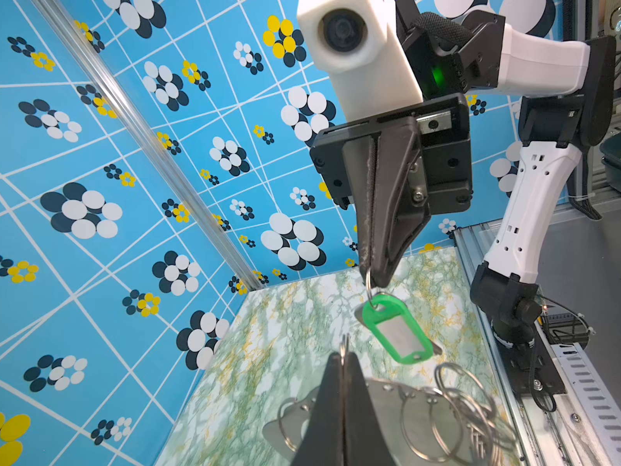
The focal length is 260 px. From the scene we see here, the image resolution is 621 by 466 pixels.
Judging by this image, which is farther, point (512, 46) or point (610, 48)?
point (610, 48)

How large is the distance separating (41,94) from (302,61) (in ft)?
1.85

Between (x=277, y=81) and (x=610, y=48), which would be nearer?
(x=610, y=48)

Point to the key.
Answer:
(396, 331)

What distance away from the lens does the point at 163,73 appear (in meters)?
0.68

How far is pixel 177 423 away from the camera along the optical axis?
2.253 ft

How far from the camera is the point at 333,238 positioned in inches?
33.12

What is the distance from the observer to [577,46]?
252 millimetres

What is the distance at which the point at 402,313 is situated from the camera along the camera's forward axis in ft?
0.41

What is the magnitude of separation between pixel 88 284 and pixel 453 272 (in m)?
0.82

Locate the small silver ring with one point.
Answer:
[369,280]

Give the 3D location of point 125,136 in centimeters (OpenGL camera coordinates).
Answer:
(-48.9, 24.5, -74.7)

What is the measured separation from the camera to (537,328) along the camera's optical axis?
41.9 centimetres

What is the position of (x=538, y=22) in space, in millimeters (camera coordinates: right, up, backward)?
(429, 370, -417)

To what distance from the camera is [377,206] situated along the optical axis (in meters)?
0.13

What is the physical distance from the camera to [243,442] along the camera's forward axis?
56.4 centimetres

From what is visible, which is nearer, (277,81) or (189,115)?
(277,81)

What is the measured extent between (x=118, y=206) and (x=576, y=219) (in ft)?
3.62

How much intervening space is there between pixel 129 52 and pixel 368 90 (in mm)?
776
